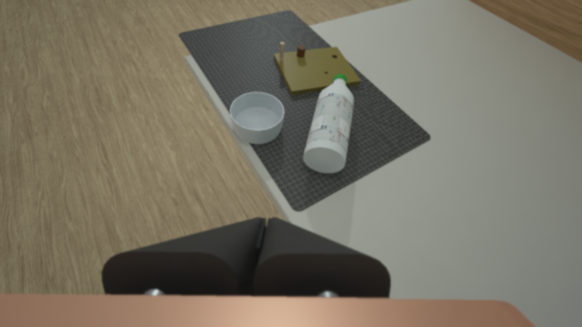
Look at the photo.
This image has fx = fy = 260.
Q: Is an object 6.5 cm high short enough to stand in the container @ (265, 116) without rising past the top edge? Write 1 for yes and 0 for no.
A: 0
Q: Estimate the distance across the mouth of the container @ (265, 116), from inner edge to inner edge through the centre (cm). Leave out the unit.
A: 9.2
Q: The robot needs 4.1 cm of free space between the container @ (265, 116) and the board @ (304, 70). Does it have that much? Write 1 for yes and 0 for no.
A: 1
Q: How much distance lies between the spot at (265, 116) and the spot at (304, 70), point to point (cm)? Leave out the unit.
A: 16.7
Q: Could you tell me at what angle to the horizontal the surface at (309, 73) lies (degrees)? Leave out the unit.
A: 0
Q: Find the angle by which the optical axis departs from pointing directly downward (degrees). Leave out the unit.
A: 34
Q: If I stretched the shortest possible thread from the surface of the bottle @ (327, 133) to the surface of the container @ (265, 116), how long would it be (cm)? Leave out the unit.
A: 5.2
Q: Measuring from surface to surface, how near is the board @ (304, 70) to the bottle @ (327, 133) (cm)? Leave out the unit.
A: 1.4
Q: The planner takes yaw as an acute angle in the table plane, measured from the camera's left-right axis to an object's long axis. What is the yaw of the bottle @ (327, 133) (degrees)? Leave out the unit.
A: 77
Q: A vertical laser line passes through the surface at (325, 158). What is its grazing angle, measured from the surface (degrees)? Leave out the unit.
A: 0
